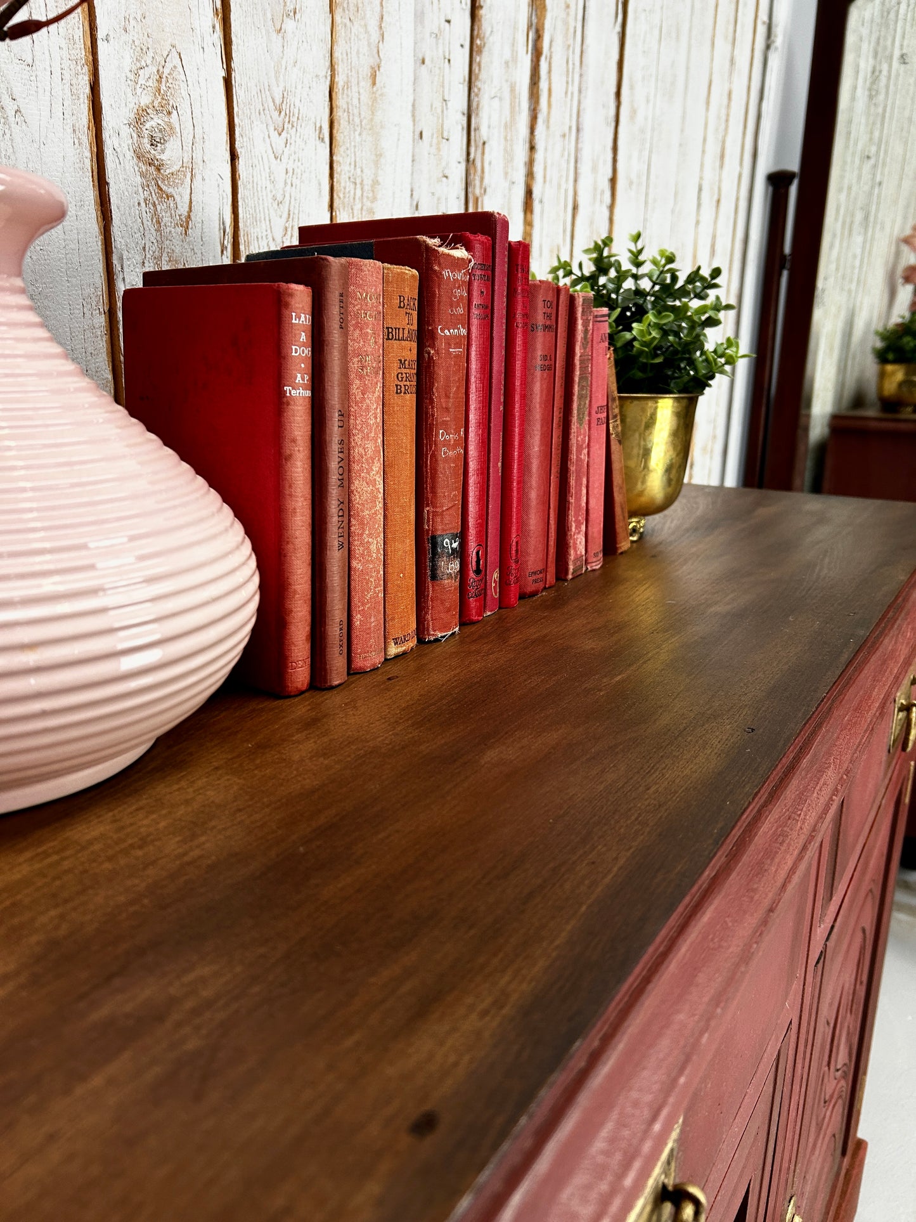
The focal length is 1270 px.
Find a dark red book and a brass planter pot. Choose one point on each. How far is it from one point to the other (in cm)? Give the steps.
Dark red book: pixel (322, 436), depth ≈ 63.2 cm
Brass planter pot: pixel (655, 451), depth ≈ 94.6 cm
Difference across the image ≈ 21.6 cm
Depth difference = 94.6 - 63.2 = 31.4 cm
Distance = sqrt(difference across the image^2 + depth difference^2) = sqrt(21.6^2 + 31.4^2) = 38.1 cm
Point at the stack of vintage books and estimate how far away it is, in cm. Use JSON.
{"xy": [383, 429], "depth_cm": 66.1}
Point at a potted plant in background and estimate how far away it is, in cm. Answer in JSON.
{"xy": [655, 359], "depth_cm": 94.2}
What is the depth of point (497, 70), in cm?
105.8
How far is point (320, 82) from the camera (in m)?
0.873
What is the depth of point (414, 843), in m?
0.527
